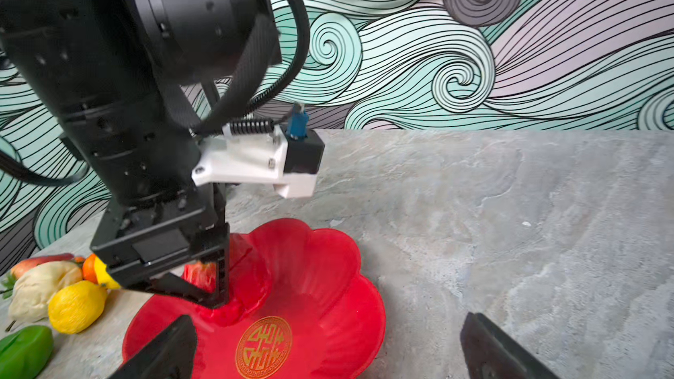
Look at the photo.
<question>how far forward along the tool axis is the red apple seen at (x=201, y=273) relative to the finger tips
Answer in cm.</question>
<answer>9.8cm from the fingertips.</answer>
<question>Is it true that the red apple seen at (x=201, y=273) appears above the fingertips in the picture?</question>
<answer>Yes.</answer>
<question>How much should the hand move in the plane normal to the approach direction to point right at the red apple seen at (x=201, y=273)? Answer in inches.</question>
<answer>Move the gripper 3.9in to the left and 3.0in down.</answer>
